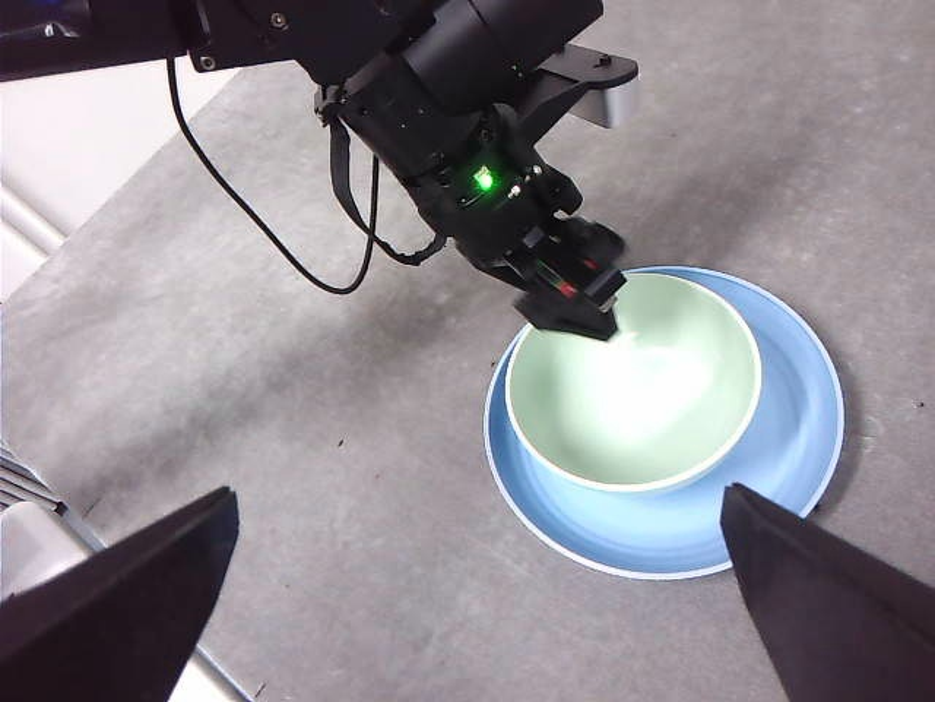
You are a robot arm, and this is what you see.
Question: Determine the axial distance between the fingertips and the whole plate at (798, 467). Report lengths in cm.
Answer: 20.5 cm more.

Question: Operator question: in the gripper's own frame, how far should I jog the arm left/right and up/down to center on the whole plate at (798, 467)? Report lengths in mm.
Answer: Shift 172 mm to the right and 117 mm down.

